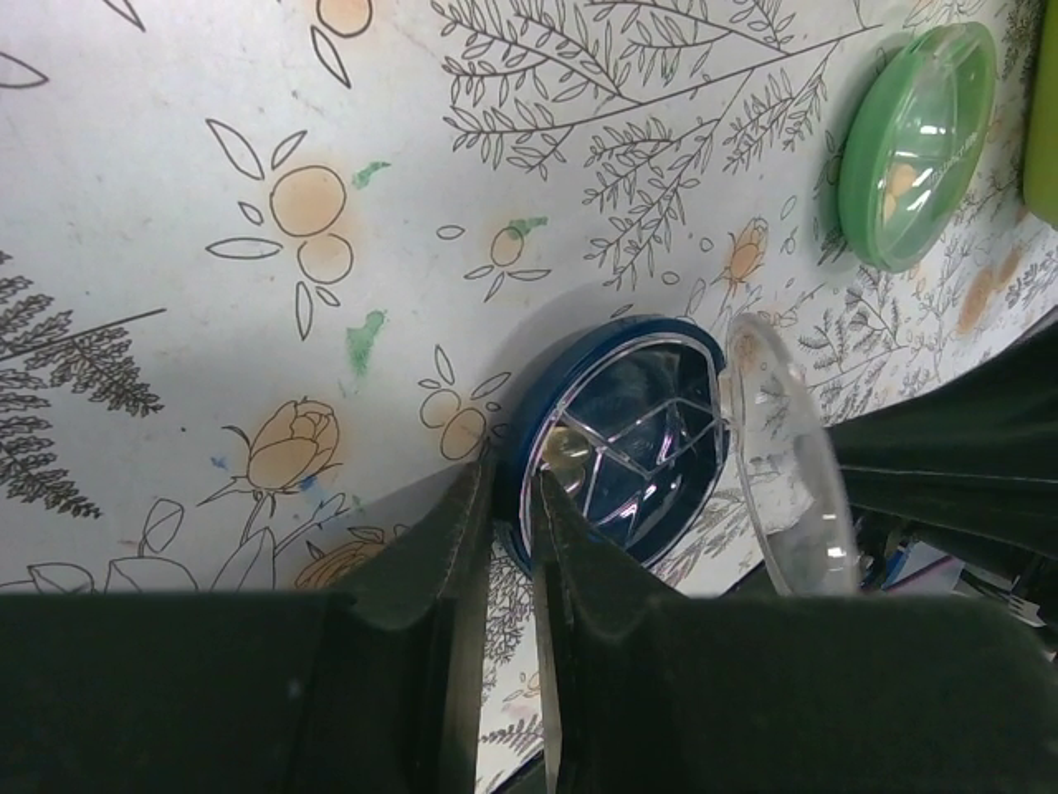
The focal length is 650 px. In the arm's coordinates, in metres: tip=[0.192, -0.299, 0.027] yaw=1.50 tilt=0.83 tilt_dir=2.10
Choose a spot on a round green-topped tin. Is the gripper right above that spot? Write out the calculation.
Round green-topped tin: at (916, 141)
Where the gripper would land: (510, 481)
Error right in the picture ≈ 0.163 m
Error up in the picture ≈ 0.068 m
Picture right, in the arm's axes = (cos(yaw), sin(yaw)) = (cos(1.50), sin(1.50)) = (0.071, 0.997)
Picture up, in the arm's axes = (-sin(yaw), cos(yaw)) = (-0.997, 0.071)
Move = error right * picture right + error up * picture up = 0.163 * (0.071, 0.997) + 0.068 * (-0.997, 0.071) = (-0.056, 0.167) m
New position = tip + move = (0.192, -0.299) + (-0.056, 0.167) = (0.136, -0.132) m
Distance to move = sqrt((-0.056)^2 + 0.167^2) = 0.176 m
Lined up (within 0.02 m)? 0.176 >= 0.02, so no
